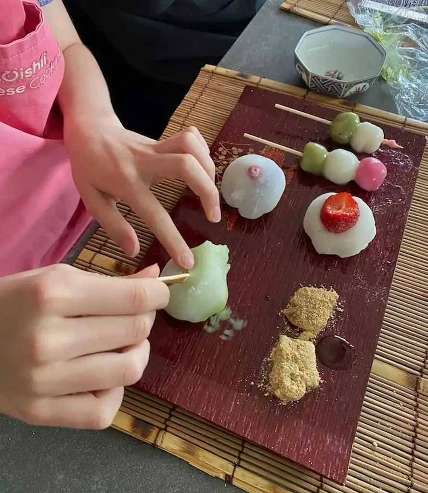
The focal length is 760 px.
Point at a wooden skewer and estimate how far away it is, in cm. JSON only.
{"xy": [319, 120], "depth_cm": 74.3}
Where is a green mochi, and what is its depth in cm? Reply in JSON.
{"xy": [201, 284], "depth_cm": 60.0}
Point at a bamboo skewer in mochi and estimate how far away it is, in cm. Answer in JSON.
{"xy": [335, 164], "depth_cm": 69.8}
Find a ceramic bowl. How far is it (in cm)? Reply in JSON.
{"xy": [339, 60], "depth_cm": 81.0}
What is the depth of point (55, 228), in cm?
66.5
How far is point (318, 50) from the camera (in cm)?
81.1
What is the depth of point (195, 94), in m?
0.77
